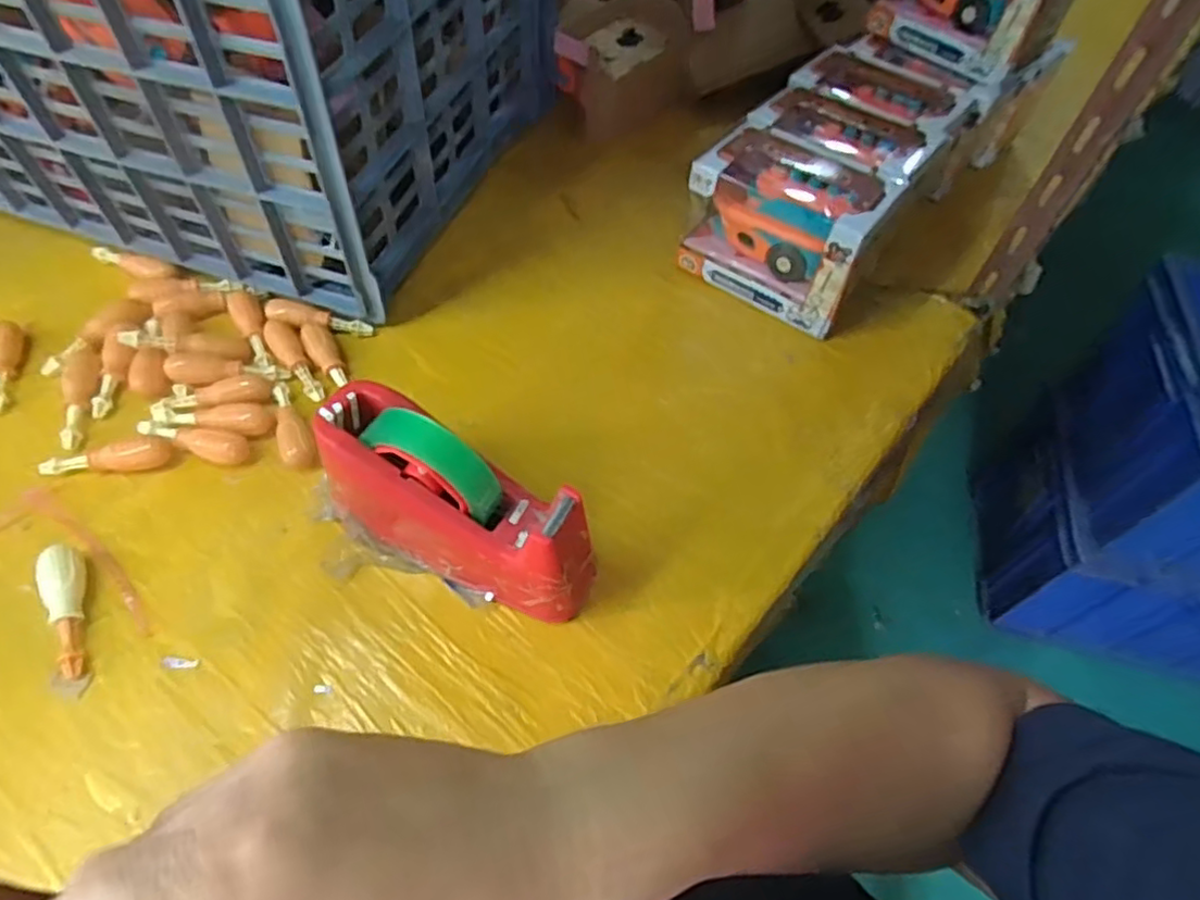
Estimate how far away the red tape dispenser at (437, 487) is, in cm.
47.3
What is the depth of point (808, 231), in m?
0.60
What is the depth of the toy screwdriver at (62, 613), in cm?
47.0
